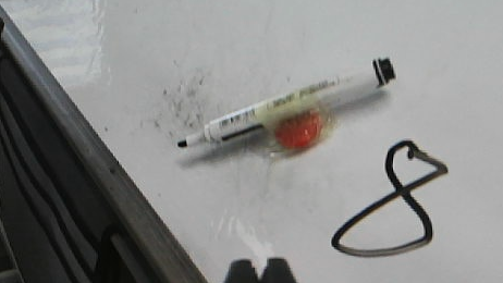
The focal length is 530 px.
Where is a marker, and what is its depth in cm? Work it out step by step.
Pixel: (336, 91)
Endpoints: (180, 146), (392, 69)
Size in the image = sqrt((392 - 180)**2 + (146 - 69)**2) = 226 px
Physical size ~ 13.7 cm
Distance from the camera = focal length * physical size / size in the image = 530 * 13.7 / 226 = 32.1 cm
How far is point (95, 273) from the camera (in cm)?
52.4
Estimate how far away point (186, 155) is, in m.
0.35
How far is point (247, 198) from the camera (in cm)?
31.4
